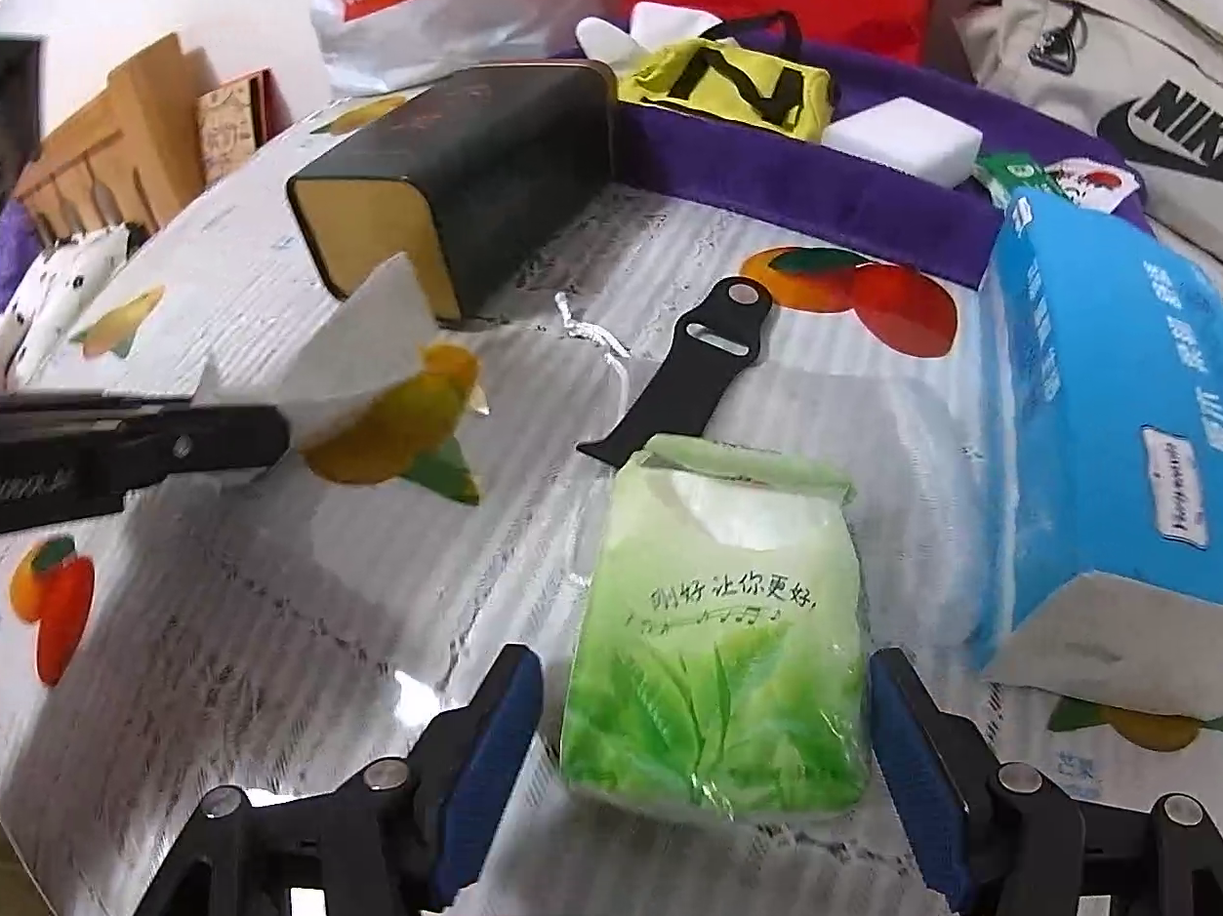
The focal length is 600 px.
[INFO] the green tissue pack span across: 5 cm.
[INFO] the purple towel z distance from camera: 21 cm.
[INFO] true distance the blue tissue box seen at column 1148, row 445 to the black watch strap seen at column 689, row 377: 13 cm.
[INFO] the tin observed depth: 16 cm.
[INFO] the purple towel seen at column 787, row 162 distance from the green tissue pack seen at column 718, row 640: 19 cm.
